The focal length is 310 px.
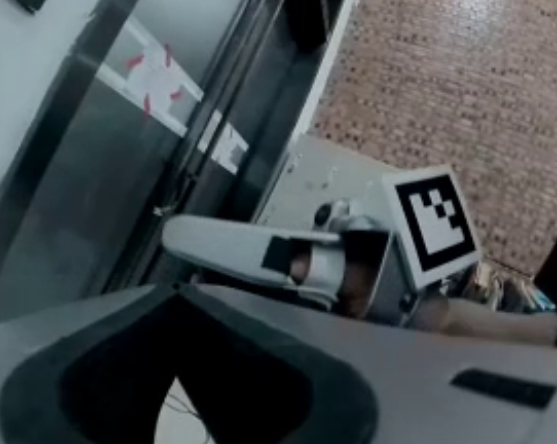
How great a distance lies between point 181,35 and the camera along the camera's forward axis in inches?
40.62

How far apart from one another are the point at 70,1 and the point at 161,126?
0.76 m

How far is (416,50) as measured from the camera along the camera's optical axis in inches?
105.39

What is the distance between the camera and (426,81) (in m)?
2.66

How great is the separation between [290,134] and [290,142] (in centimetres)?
6.3

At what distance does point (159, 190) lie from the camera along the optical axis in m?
1.35

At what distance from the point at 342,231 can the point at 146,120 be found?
3.640 feet

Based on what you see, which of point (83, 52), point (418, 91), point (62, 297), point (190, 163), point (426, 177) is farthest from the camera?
point (418, 91)

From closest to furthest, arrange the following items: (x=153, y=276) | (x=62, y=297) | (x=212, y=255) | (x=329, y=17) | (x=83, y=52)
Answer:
(x=212, y=255)
(x=83, y=52)
(x=62, y=297)
(x=153, y=276)
(x=329, y=17)

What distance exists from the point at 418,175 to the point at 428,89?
2977 millimetres

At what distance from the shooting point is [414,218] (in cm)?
18.3

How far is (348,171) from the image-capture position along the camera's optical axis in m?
2.40

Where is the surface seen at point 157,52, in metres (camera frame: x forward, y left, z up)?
(0.956, 0.418, 0.617)

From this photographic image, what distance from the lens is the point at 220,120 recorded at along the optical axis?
1.52 metres

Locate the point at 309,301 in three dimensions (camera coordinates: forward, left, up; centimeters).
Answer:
(19.0, -1.8, -4.6)

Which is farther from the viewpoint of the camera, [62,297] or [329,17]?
[329,17]

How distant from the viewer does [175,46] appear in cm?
102.9

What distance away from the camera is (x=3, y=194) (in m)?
0.48

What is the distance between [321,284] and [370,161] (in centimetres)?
238.9

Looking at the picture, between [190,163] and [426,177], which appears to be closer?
[426,177]

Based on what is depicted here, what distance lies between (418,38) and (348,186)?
167.5 cm

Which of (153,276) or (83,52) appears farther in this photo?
(153,276)

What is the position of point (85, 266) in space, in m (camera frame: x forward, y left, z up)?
(1.125, 0.765, -0.218)
